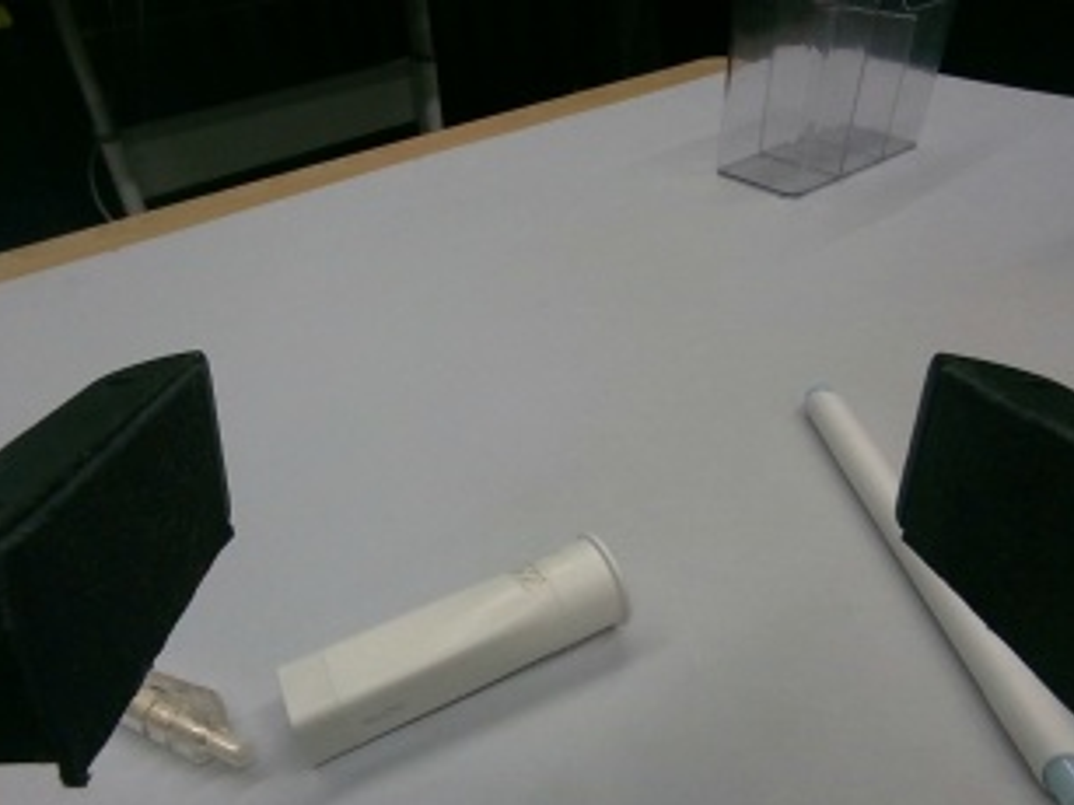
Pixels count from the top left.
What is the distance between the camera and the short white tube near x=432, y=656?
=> 18.5cm
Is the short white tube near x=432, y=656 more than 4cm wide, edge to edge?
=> no
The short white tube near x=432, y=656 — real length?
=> 8.6cm
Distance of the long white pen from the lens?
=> 17.2cm
